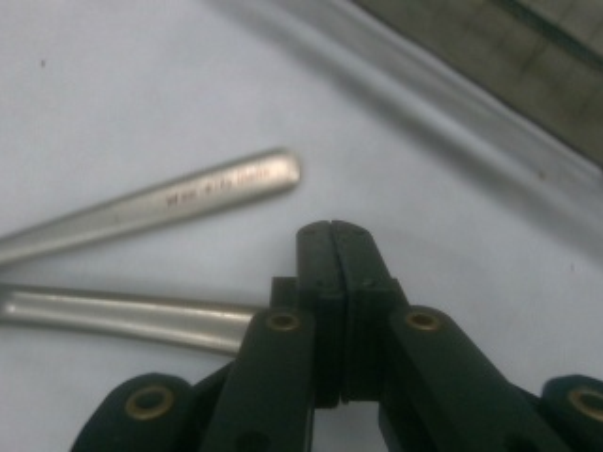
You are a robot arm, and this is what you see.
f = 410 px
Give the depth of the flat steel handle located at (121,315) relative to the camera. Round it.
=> I'd estimate 11 centimetres.
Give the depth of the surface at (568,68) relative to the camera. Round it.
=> I'd estimate 11 centimetres.
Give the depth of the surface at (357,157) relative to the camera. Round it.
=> I'd estimate 12 centimetres.
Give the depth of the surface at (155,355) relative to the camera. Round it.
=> I'd estimate 11 centimetres.
